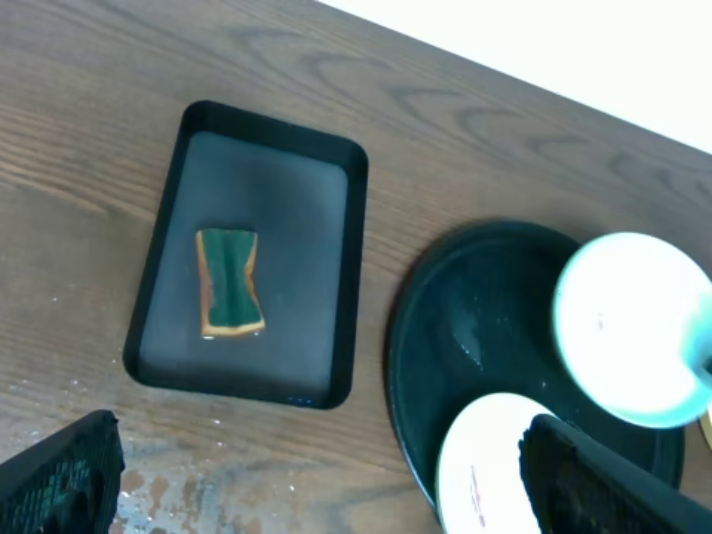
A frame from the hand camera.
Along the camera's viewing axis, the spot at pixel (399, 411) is 46 cm out.
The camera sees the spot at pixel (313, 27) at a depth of 58 cm.
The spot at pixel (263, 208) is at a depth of 48 cm.
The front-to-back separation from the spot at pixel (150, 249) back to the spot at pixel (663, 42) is 21 cm.
